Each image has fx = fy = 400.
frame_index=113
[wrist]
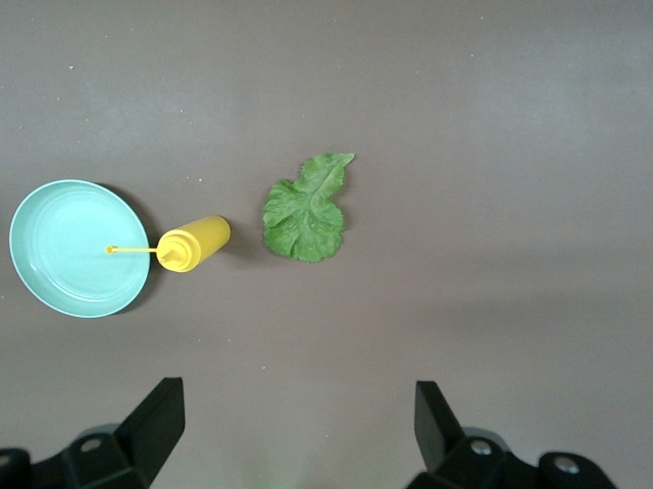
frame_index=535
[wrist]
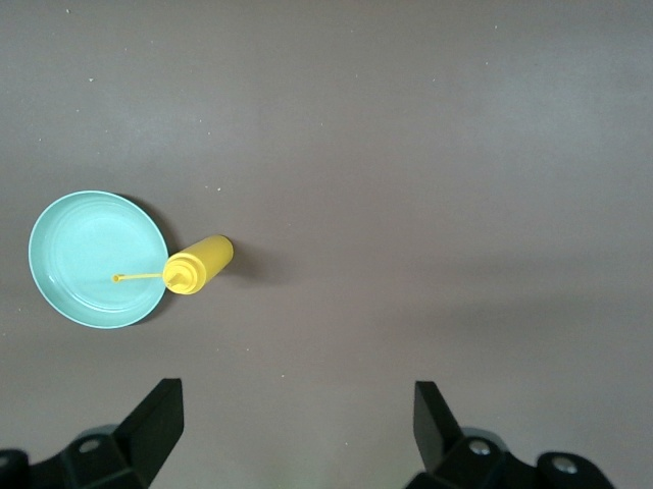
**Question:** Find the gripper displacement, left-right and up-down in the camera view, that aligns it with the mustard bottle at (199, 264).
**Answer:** left 12.9 centimeters; up 0.8 centimeters

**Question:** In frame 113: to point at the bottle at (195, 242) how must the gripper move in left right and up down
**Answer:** left 13.2 centimeters; up 3.2 centimeters

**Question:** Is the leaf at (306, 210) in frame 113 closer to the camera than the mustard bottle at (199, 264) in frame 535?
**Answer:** nope

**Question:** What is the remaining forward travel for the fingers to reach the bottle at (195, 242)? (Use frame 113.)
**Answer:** 27.2 centimeters

